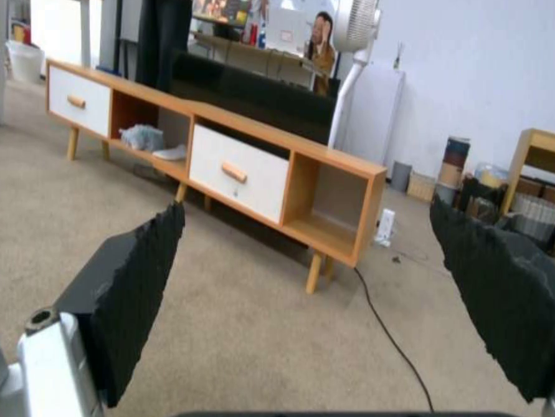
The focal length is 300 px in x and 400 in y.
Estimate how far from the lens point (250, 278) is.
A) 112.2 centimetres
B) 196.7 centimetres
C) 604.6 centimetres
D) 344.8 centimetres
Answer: A
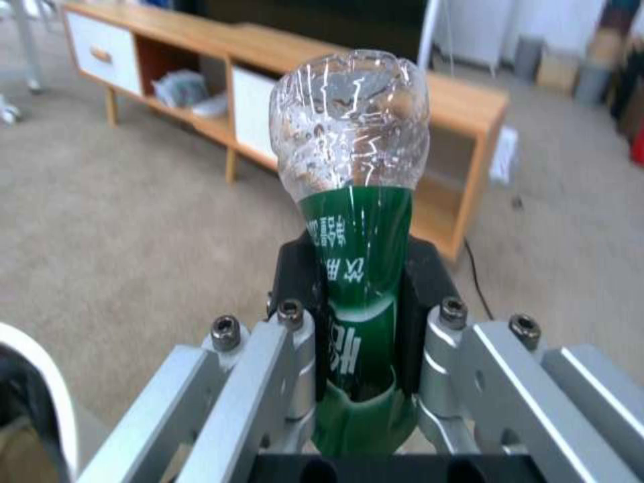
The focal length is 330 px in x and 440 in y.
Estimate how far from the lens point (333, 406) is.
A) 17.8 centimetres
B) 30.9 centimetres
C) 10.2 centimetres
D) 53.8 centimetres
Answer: C
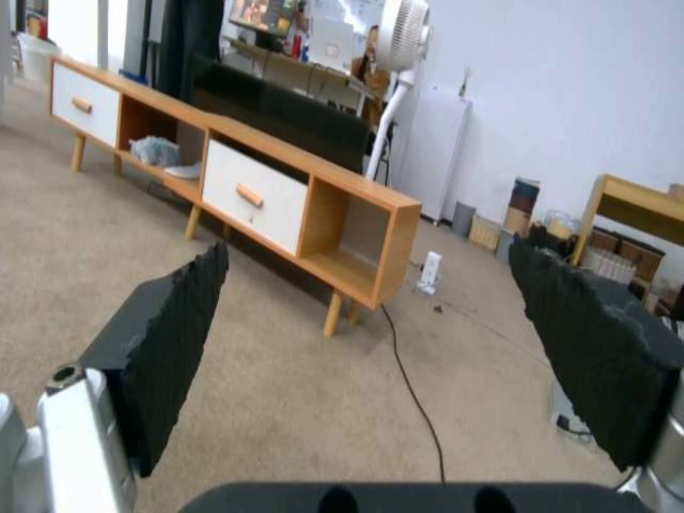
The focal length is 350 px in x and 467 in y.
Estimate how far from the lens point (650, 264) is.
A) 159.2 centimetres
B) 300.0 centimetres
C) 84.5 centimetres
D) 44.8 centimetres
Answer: B
